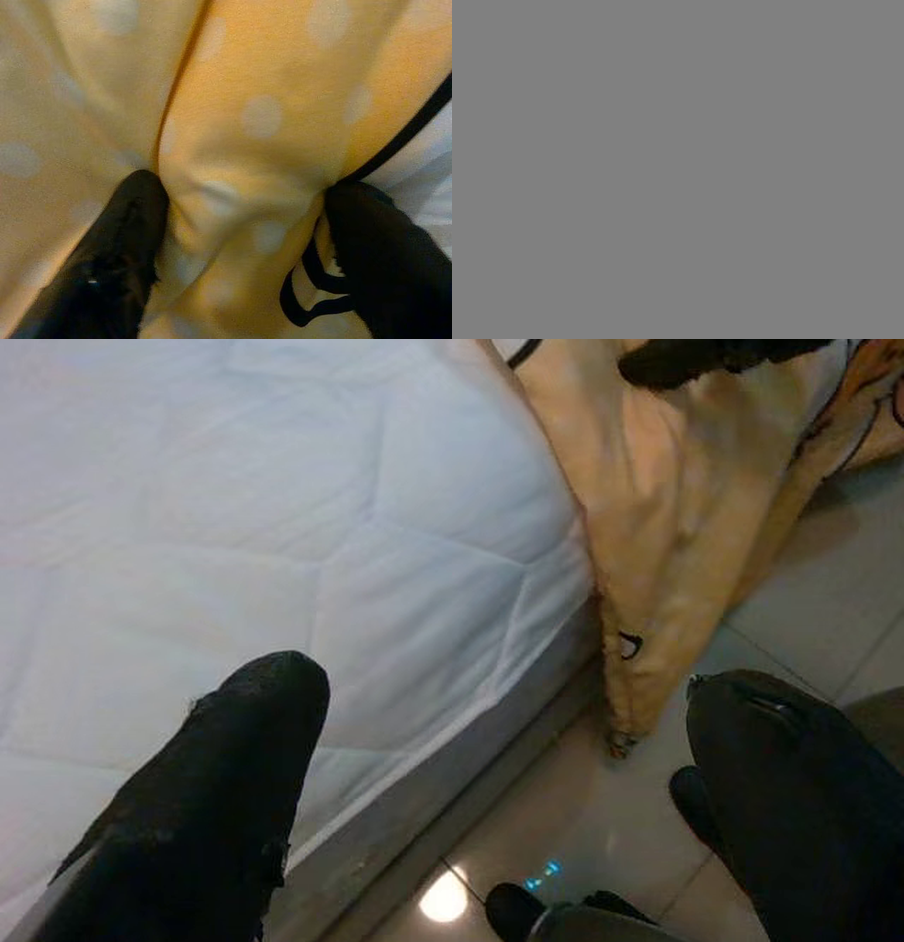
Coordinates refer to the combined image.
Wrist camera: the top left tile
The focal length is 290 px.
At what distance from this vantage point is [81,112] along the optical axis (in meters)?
0.08

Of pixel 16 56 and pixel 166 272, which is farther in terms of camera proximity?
pixel 166 272

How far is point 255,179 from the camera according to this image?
80mm

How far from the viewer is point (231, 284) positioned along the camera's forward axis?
99 mm

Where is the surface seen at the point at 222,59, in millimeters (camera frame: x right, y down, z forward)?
(-1, -26, 69)

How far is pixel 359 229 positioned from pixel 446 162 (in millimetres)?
34

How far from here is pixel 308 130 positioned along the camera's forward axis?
75 mm

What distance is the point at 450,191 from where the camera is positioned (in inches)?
3.46

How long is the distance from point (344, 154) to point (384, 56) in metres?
0.03

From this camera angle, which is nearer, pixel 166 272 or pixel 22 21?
pixel 22 21

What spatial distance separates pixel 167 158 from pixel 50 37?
42 millimetres

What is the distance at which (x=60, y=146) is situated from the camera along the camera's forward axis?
0.275 feet

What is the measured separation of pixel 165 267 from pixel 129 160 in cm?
3.8

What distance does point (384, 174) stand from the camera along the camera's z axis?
8.6 cm

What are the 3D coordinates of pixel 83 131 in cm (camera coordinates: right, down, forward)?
(-4.1, -1.1, 8.4)

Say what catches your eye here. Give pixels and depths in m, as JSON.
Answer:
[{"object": "cloth", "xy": [240, 162], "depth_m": 0.078}]

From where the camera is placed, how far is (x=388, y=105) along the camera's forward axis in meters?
0.08
